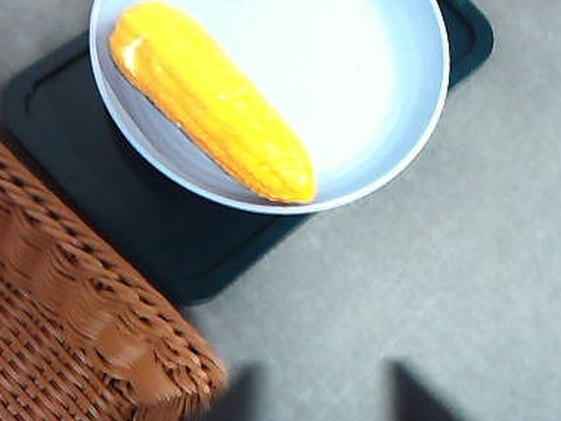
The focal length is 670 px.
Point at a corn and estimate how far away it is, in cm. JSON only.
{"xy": [161, 48], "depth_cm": 33.8}
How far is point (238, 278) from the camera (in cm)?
36.6
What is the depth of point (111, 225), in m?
0.357
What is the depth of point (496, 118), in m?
0.426
